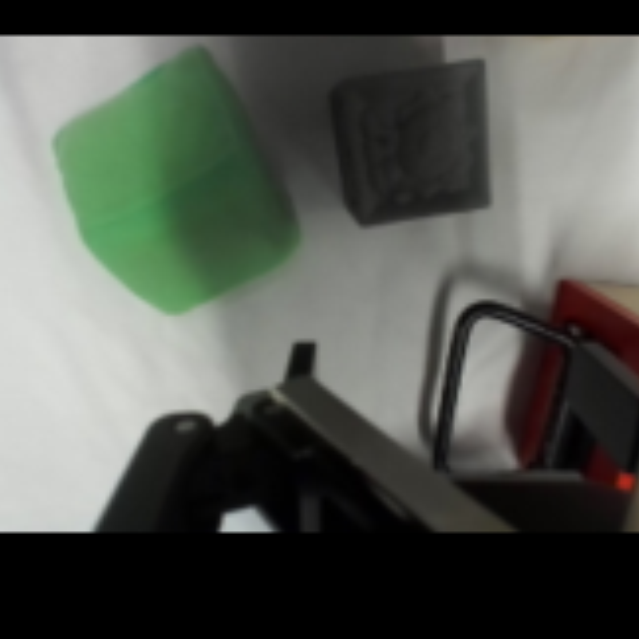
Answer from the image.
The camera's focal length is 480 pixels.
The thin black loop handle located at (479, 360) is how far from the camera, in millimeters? Its depth is about 275 millimeters.
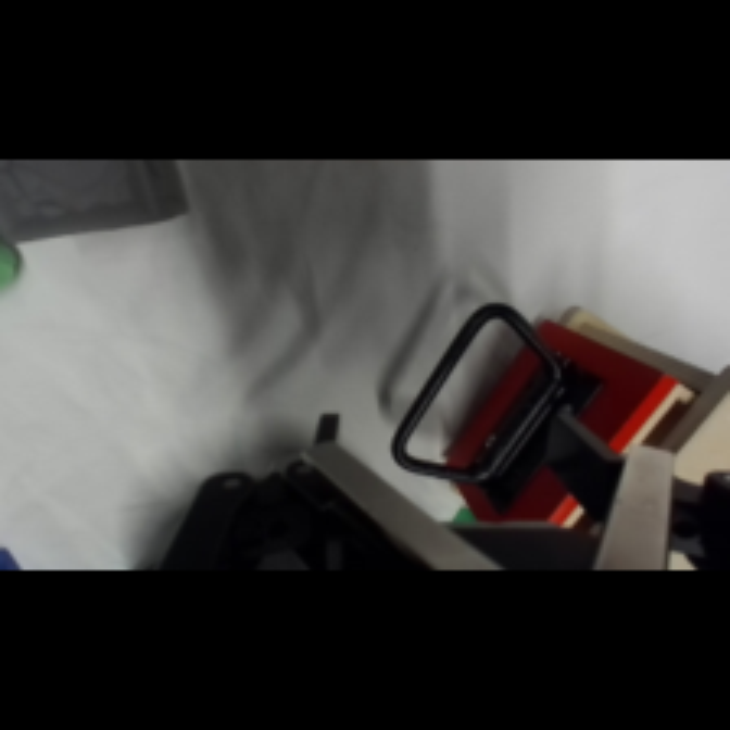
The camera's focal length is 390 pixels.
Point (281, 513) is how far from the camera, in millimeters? Its depth is about 100 millimeters.
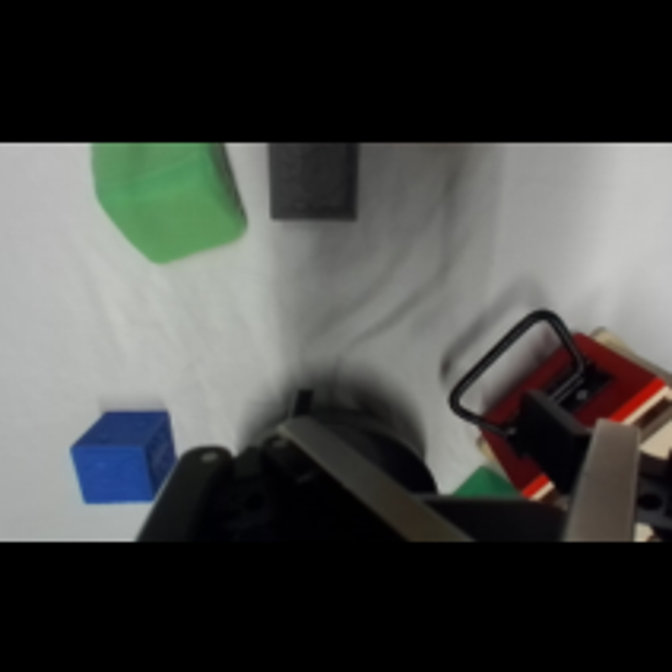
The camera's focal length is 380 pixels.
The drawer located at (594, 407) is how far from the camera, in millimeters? Its depth is about 267 millimeters.
